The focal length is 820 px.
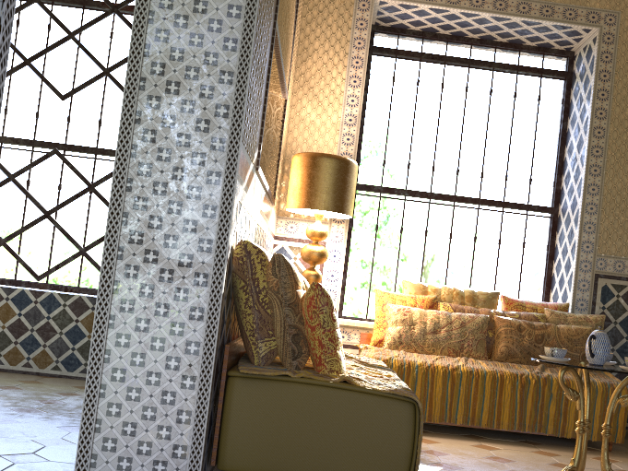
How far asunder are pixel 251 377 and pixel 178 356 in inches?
22.5

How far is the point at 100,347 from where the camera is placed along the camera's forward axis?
4.71m

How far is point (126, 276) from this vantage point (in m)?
4.76

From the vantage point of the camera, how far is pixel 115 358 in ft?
15.5

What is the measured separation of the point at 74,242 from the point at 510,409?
555 cm

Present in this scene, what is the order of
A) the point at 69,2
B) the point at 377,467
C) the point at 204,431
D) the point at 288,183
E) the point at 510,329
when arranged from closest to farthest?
the point at 204,431
the point at 377,467
the point at 510,329
the point at 288,183
the point at 69,2

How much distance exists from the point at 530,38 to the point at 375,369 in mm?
5914

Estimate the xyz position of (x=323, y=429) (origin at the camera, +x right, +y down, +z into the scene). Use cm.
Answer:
(6, 121, 505)

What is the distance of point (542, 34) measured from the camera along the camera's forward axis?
1046 cm

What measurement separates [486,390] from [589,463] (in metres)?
1.27

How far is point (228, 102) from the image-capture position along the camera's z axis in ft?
15.9

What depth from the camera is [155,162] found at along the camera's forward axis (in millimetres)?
4806

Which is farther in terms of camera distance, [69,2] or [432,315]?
[69,2]

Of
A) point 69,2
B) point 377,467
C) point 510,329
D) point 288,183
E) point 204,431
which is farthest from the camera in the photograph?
point 69,2

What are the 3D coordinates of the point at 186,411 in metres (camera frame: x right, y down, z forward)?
(-0.73, 1.01, 4.70)

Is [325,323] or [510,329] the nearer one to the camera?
[325,323]

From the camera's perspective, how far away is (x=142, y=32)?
15.9 feet

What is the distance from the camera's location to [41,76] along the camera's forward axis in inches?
406

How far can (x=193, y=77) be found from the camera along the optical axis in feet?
15.9

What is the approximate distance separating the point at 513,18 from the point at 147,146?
21.8ft

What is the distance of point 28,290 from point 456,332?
16.3ft

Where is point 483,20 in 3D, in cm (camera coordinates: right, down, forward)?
(214, -271, 1026)

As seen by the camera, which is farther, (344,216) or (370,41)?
(370,41)
